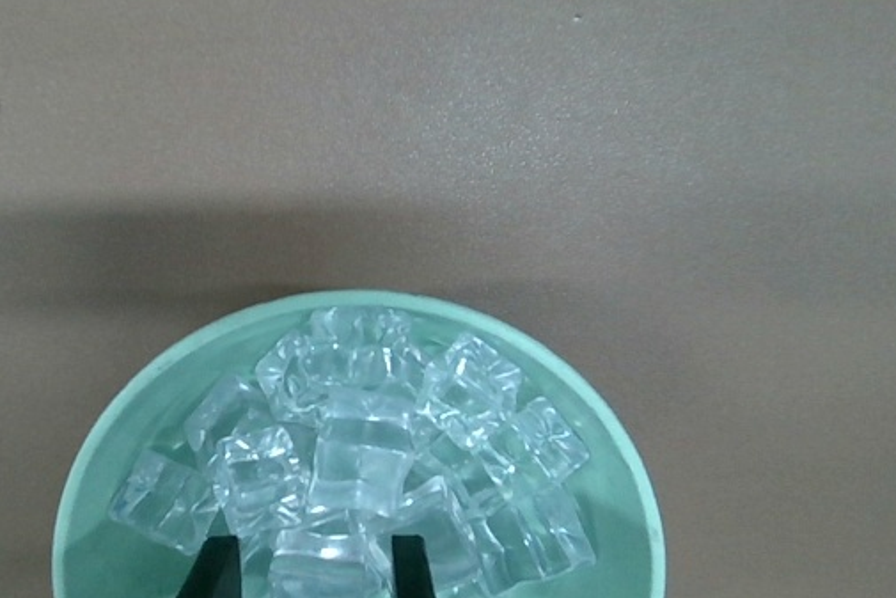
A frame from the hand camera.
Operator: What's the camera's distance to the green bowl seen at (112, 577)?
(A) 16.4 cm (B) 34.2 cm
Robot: (A) 16.4 cm
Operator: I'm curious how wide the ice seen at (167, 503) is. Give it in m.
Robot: 0.023 m
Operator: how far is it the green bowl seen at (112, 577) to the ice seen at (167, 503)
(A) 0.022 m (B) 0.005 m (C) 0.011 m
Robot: (A) 0.022 m
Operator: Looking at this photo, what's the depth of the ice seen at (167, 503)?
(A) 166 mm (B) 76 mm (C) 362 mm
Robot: (A) 166 mm
